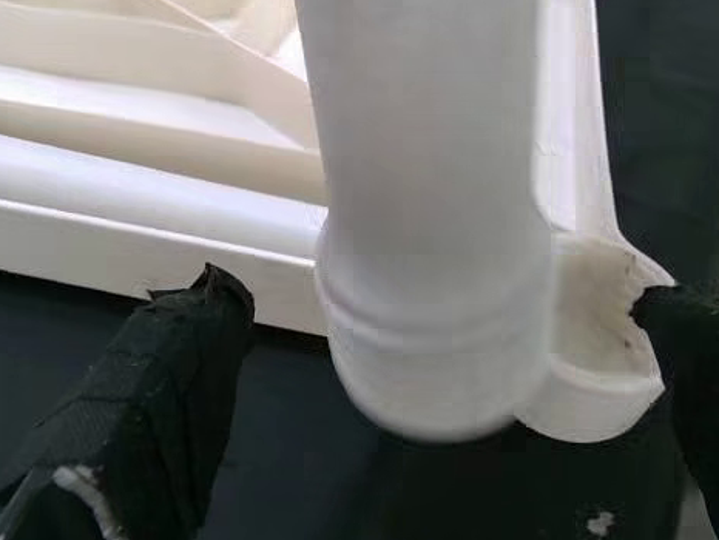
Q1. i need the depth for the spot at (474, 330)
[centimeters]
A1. About 11.0 cm.

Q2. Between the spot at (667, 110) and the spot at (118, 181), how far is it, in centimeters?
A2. The distance is about 25.3 cm.

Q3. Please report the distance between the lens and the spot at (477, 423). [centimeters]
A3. 14.2 cm from the camera.

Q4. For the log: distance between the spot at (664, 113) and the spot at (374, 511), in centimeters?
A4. Looks like 24.0 cm.

